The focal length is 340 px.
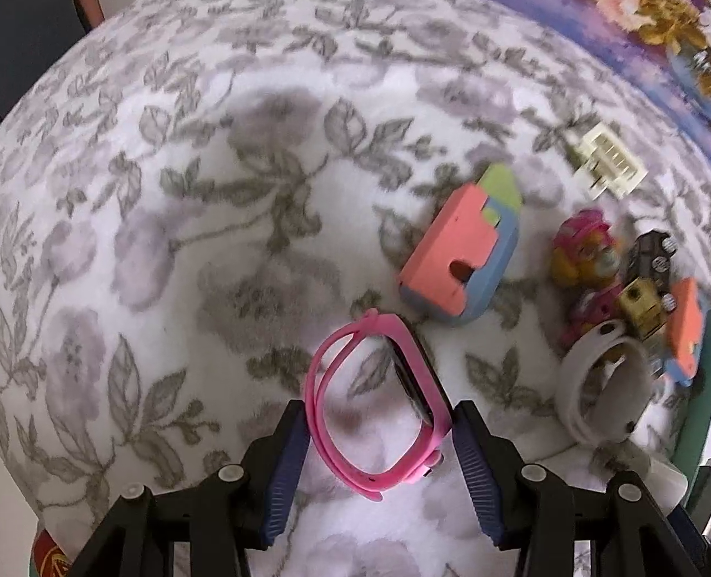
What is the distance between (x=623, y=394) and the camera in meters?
0.126

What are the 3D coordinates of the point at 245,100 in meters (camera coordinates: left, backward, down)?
(0.078, -0.205, -0.133)

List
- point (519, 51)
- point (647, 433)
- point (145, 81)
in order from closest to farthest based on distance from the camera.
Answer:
point (647, 433), point (145, 81), point (519, 51)

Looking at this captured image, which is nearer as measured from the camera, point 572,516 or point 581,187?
point 572,516

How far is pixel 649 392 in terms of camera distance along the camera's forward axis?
0.112 metres

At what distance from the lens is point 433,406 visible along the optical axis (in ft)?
0.356

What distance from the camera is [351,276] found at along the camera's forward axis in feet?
0.544

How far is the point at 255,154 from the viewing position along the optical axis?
0.620 feet

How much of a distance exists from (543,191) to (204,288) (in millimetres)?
206

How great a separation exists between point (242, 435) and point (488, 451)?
11.0cm

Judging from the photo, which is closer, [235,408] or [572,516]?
[572,516]

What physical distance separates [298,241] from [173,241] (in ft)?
0.237

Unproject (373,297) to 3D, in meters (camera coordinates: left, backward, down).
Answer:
(-0.009, -0.163, 0.004)

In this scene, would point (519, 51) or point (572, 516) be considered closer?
point (572, 516)

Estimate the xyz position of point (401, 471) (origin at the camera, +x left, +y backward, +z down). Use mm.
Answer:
(-16, -110, 66)

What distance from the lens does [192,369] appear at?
0.150 meters

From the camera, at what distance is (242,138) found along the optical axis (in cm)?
19.3

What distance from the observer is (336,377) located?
15.0 centimetres

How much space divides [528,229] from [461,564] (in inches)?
7.32

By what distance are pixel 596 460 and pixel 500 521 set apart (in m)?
0.136

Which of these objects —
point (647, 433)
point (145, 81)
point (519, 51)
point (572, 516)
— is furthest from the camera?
point (519, 51)

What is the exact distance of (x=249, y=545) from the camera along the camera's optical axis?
58mm

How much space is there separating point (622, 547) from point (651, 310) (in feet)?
0.361
